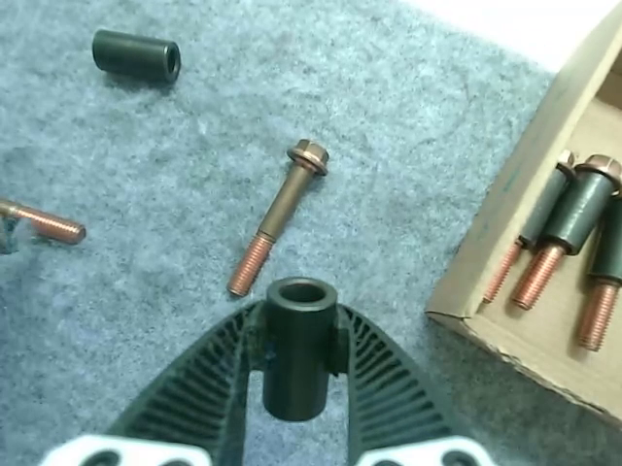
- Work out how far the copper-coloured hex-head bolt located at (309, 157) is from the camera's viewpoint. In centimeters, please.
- 19 centimeters
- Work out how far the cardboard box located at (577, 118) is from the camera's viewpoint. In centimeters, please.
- 16 centimeters
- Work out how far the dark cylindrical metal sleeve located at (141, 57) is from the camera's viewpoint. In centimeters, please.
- 20 centimeters
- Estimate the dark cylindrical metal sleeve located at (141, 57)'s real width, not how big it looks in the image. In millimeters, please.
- 18 millimeters
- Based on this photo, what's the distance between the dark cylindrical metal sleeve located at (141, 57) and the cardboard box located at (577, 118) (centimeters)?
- 18 centimeters
